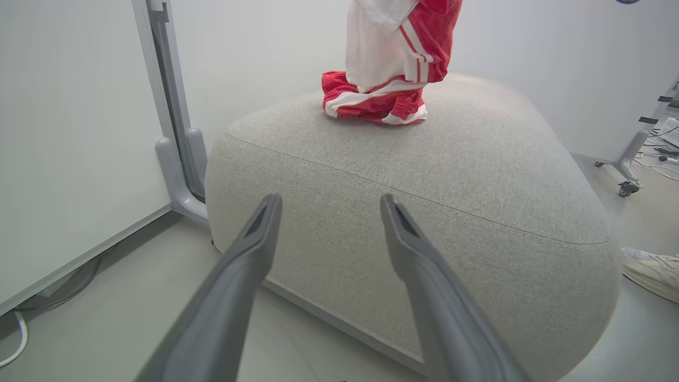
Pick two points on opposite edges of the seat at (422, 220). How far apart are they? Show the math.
Physical span ~ 52.2 cm
Edges: (207, 200), (616, 239)
Span in pixels = sqrt((616 - 207)**2 + (239 - 200)**2) = 411 px
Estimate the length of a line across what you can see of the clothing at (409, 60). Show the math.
Physical span ~ 13.5 cm
Edges: (346, 47), (447, 69)
Span in pixels = sqrt((447 - 346)**2 + (69 - 47)**2) = 103 px
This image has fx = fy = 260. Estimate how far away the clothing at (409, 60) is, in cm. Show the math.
Depth = focal length * physical span / span in pixels = 260 * 13.5 / 103 = 34.1 cm
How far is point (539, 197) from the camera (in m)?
0.27
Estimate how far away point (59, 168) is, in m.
0.42
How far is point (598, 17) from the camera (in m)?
0.88
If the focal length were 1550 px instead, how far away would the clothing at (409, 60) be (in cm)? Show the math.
Depth = focal length * physical span / span in pixels = 1550 * 13.5 / 103 = 203.2 cm
